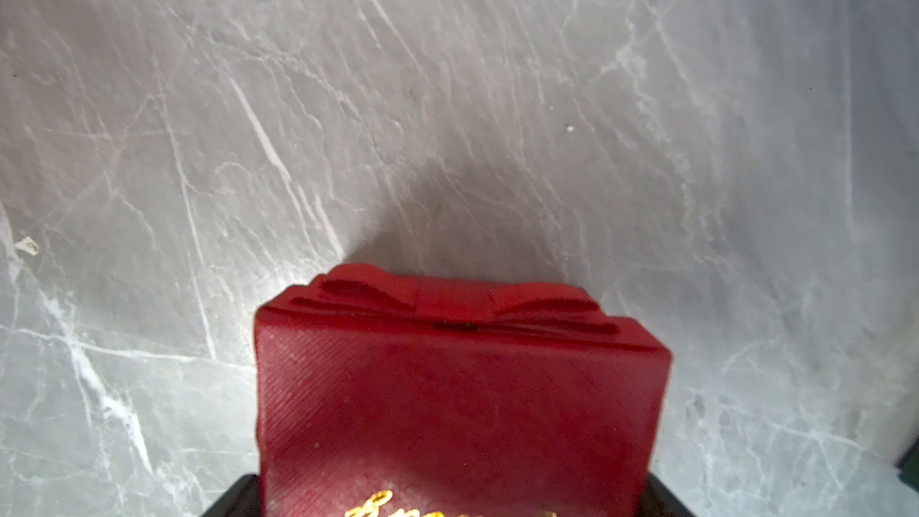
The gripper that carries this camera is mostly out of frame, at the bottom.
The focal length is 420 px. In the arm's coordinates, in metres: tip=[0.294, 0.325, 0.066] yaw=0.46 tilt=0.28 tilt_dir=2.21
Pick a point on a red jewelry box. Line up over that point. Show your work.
Red jewelry box: pixel (461, 406)
Where the gripper would land: (448, 496)
Offset right in the image ≈ 0.003 m
Offset up in the image ≈ 0.024 m
Image right, in the arm's axes = (cos(yaw), sin(yaw)) = (cos(0.46), sin(0.46)) = (0.896, 0.444)
Image up, in the arm's axes = (-sin(yaw), cos(yaw)) = (-0.444, 0.896)
Move = offset right * image right + offset up * image up = 0.003 * (0.896, 0.444) + 0.024 * (-0.444, 0.896) = (-0.008, 0.023) m
Goal = tip + move = (0.294, 0.325) + (-0.008, 0.023) = (0.286, 0.348) m
Distance to move = sqrt((-0.008)^2 + 0.023^2) = 0.024 m
Lined up before moving (within 0.02 m)? 0.024 >= 0.02, so no
